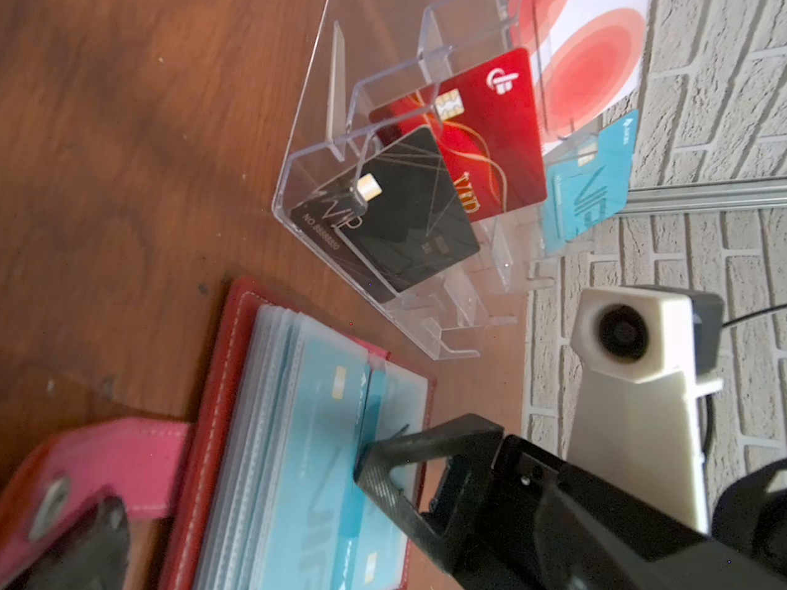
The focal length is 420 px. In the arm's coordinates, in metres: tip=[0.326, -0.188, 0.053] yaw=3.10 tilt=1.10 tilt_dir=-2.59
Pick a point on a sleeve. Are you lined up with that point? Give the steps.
Sleeve: at (297, 469)
Where the gripper would land if it went straight down: (219, 483)
Gap right in the picture ~ 0.025 m
Gap up in the picture ~ -0.003 m
Picture right, in the arm's axes = (cos(yaw), sin(yaw)) = (cos(3.10), sin(3.10)) = (-0.999, 0.042)
Picture up, in the arm's axes = (-sin(yaw), cos(yaw)) = (-0.042, -0.999)
Move = gap right * picture right + gap up * picture up = 0.025 * (-0.999, 0.042) + (-0.003) * (-0.042, -0.999) = (-0.025, 0.004) m
New position = tip + move = (0.326, -0.188) + (-0.025, 0.004) = (0.301, -0.184) m
Distance to move = sqrt((-0.025)**2 + 0.004**2) = 0.025 m
Lined up (within 0.02 m)? 0.025 >= 0.02, so no
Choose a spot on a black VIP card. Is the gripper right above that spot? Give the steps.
Black VIP card: at (399, 218)
Where the gripper would land if it went straight down: (219, 483)
Gap right in the picture ~ 0.070 m
Gap up in the picture ~ 0.075 m
Picture right, in the arm's axes = (cos(yaw), sin(yaw)) = (cos(3.10), sin(3.10)) = (-0.999, 0.042)
Picture up, in the arm's axes = (-sin(yaw), cos(yaw)) = (-0.042, -0.999)
Move = gap right * picture right + gap up * picture up = 0.070 * (-0.999, 0.042) + 0.075 * (-0.042, -0.999) = (-0.073, -0.072) m
New position = tip + move = (0.326, -0.188) + (-0.073, -0.072) = (0.253, -0.260) m
Distance to move = sqrt((-0.073)**2 + (-0.072)**2) = 0.103 m
Lined up (within 0.02 m)? 0.103 >= 0.02, so no
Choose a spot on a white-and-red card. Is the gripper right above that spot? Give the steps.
White-and-red card: at (588, 35)
Where the gripper would land if it went straight down: (219, 483)
Gap right in the picture ~ 0.105 m
Gap up in the picture ~ 0.142 m
Picture right, in the arm's axes = (cos(yaw), sin(yaw)) = (cos(3.10), sin(3.10)) = (-0.999, 0.042)
Picture up, in the arm's axes = (-sin(yaw), cos(yaw)) = (-0.042, -0.999)
Move = gap right * picture right + gap up * picture up = 0.105 * (-0.999, 0.042) + 0.142 * (-0.042, -0.999) = (-0.111, -0.137) m
New position = tip + move = (0.326, -0.188) + (-0.111, -0.137) = (0.215, -0.325) m
Distance to move = sqrt((-0.111)**2 + (-0.137)**2) = 0.176 m
Lined up (within 0.02 m)? 0.176 >= 0.02, so no
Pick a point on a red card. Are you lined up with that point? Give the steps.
Red card: at (492, 140)
Where the gripper would land if it went straight down: (219, 483)
Gap right in the picture ~ 0.086 m
Gap up in the picture ~ 0.103 m
Picture right, in the arm's axes = (cos(yaw), sin(yaw)) = (cos(3.10), sin(3.10)) = (-0.999, 0.042)
Picture up, in the arm's axes = (-sin(yaw), cos(yaw)) = (-0.042, -0.999)
Move = gap right * picture right + gap up * picture up = 0.086 * (-0.999, 0.042) + 0.103 * (-0.042, -0.999) = (-0.090, -0.099) m
New position = tip + move = (0.326, -0.188) + (-0.090, -0.099) = (0.236, -0.287) m
Distance to move = sqrt((-0.090)**2 + (-0.099)**2) = 0.134 m
Lined up (within 0.02 m)? 0.134 >= 0.02, so no
